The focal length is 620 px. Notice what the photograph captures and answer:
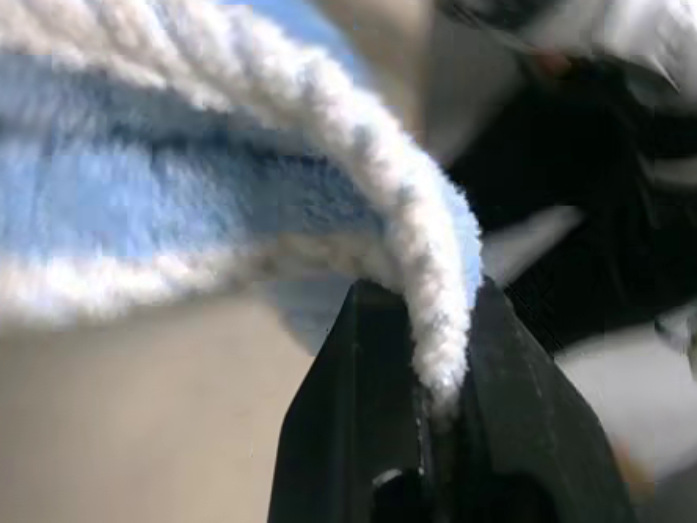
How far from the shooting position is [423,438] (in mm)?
63

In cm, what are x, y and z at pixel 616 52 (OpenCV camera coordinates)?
(13.3, -10.4, 30.1)

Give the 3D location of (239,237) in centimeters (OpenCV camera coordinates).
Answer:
(-1.4, -0.3, 8.2)

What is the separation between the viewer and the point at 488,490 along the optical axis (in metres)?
0.058

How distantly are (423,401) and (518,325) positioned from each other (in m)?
0.014

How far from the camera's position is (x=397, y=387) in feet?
0.209

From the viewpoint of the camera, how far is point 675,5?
294mm

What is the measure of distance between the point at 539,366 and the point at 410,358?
0.045ft

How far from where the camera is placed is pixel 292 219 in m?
0.082

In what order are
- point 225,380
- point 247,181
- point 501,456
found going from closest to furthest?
point 501,456 → point 247,181 → point 225,380

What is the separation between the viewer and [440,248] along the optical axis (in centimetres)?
6.8

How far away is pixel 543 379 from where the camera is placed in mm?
65

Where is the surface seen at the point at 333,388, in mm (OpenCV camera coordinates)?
(-2, 13, 64)

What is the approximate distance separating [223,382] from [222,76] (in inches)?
5.35

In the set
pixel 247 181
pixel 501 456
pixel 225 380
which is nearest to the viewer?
pixel 501 456

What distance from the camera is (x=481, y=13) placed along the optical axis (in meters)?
0.272

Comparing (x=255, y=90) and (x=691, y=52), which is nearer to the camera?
(x=255, y=90)

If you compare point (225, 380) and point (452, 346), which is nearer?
point (452, 346)

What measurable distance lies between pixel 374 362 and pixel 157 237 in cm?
3.2

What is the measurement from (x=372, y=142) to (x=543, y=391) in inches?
1.25

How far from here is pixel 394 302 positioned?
0.070 metres
